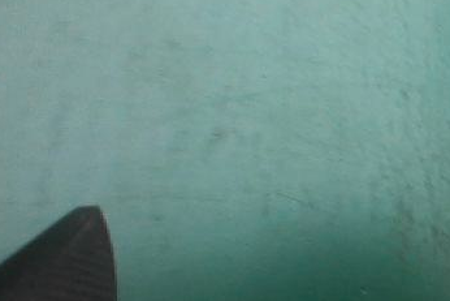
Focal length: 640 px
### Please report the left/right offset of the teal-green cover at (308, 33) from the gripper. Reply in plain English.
It's 0.2 centimetres left.

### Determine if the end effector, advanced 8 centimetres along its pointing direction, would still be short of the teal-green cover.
Yes

